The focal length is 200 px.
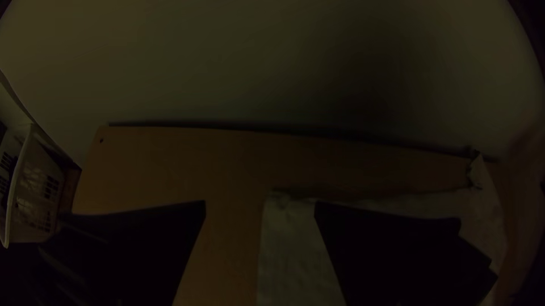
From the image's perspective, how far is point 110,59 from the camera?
163 mm

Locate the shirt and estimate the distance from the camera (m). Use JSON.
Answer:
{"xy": [289, 249], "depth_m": 0.183}

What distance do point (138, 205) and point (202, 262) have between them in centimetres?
10.3

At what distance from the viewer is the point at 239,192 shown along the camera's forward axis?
0.212 m

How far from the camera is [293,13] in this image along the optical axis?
135mm

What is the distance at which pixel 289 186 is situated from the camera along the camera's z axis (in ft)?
0.712

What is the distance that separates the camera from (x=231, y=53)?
0.176 meters

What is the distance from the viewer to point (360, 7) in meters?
0.120

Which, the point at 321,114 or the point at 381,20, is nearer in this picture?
the point at 381,20

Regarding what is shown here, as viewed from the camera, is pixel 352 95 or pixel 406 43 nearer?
pixel 406 43

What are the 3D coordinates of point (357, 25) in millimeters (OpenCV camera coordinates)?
(91, -121, 136)

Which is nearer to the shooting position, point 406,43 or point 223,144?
point 406,43

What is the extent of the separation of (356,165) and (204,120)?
0.215 m

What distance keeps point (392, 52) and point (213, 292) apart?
310 mm

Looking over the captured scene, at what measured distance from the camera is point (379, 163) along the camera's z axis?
0.767ft

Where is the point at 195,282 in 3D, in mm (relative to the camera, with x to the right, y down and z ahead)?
(-67, 131, 163)

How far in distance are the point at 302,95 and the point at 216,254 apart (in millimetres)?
203

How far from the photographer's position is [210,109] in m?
0.252
